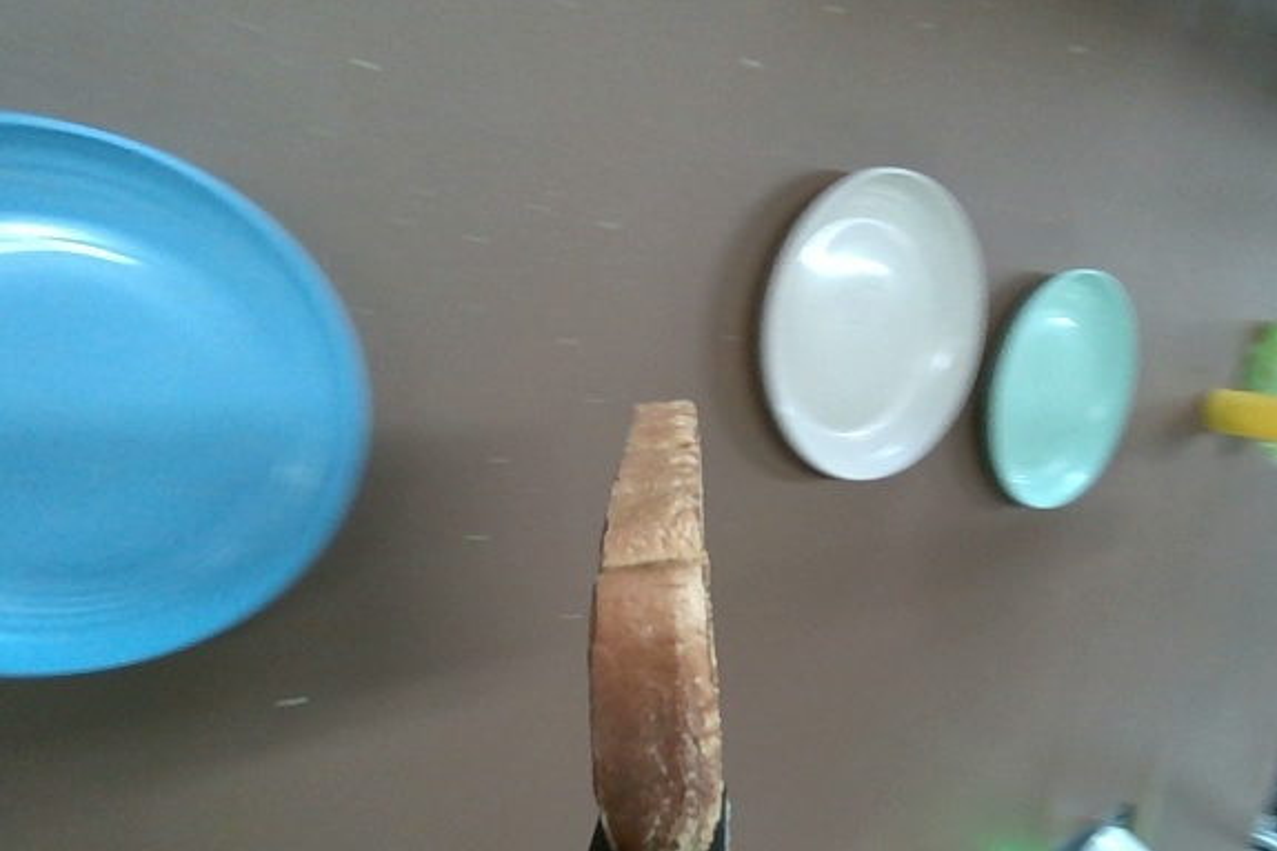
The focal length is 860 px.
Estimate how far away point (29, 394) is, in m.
0.310
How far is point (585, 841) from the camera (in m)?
0.538
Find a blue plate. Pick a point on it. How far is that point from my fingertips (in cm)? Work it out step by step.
Where the fingertips would meet: pixel (664, 830), depth ~ 16.4 cm
Blue plate: pixel (185, 401), depth ~ 33.9 cm
Forward = object depth - fingertip depth = 33.9 - 16.4 = 17.5 cm
Right of the fingertips ~ -20.1 cm
Down from the fingertips ~ -10.4 cm
Distance = sqrt(forward**2 + right**2 + down**2) = sqrt(17.5**2 + (-20.1)**2 + (-10.4)**2) = 28.6 cm
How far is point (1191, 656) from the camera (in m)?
1.093
